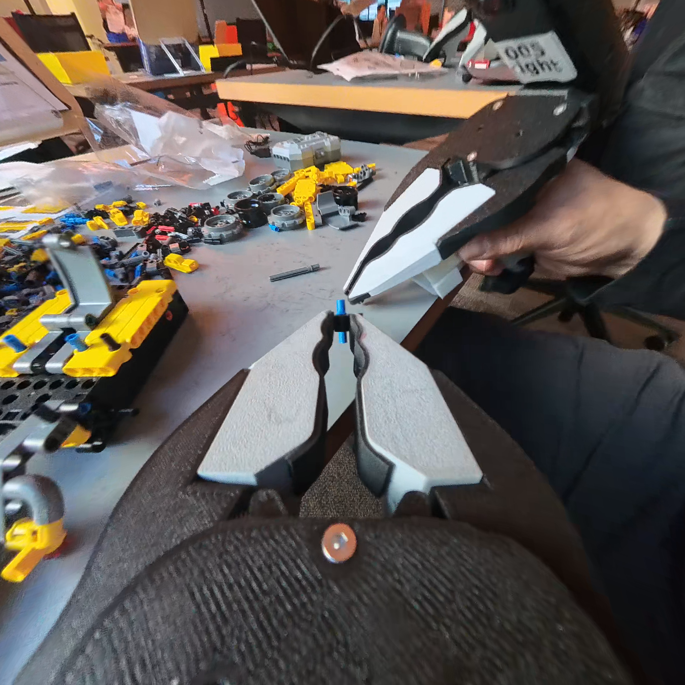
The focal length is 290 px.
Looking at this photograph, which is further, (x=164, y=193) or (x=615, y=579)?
(x=164, y=193)

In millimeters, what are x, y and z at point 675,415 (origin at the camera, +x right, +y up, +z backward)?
(261, -57, -225)

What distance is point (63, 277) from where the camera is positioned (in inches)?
6.24

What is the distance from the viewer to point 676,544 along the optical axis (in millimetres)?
167

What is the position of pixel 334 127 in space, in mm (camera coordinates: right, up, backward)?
(-16, 457, -613)

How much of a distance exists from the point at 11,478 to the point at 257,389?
9.8 centimetres

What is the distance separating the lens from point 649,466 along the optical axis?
8.00 inches

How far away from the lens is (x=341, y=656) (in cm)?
3.9

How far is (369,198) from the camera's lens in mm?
356

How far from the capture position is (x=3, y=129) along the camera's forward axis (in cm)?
37.7

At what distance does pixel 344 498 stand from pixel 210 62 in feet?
7.88

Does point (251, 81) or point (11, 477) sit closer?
point (11, 477)

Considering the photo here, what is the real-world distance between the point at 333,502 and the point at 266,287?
26.91 inches

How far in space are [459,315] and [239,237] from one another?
0.26 m

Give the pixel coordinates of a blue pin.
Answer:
[340,306]

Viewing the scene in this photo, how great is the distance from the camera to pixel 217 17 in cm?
467.9

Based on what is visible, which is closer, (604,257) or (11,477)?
(11,477)

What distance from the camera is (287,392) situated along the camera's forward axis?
86 millimetres
